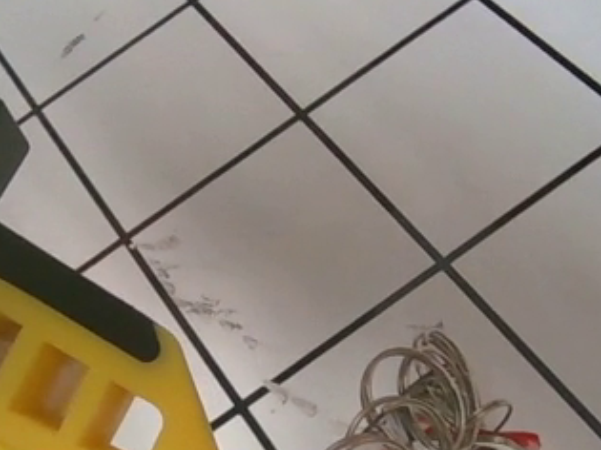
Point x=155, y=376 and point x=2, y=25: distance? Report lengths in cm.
approx 38.0 cm
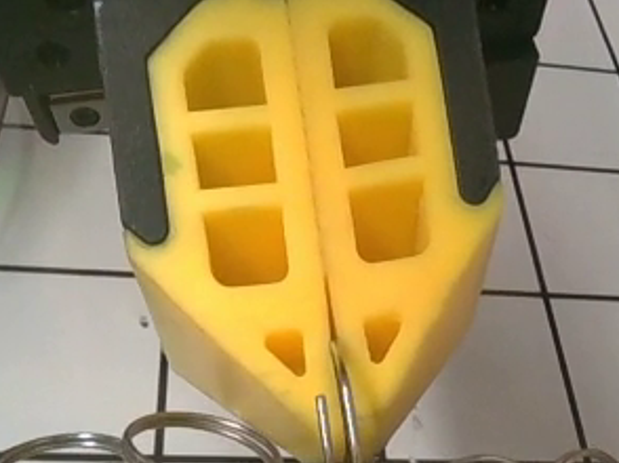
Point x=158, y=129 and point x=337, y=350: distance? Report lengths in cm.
approx 3.7 cm
